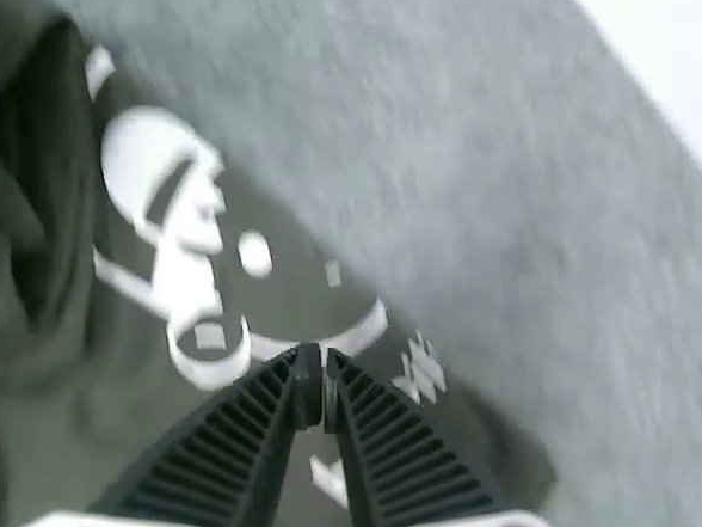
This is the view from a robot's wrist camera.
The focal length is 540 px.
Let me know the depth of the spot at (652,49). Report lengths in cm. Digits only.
25.1
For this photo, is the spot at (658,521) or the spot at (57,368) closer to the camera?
spot at (57,368)
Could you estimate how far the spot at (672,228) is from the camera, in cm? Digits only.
26.1
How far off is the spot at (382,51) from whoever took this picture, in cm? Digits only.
21.8
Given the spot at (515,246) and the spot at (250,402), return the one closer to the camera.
spot at (250,402)
